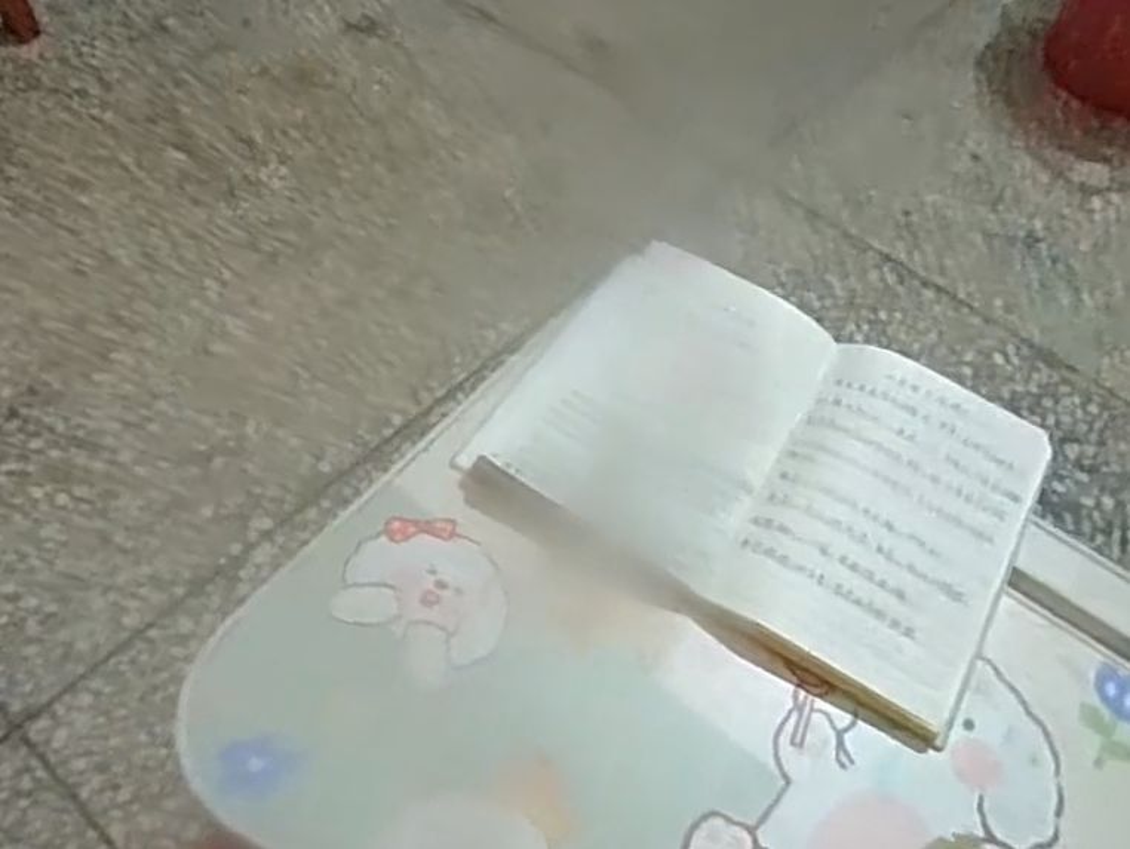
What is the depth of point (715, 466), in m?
0.545
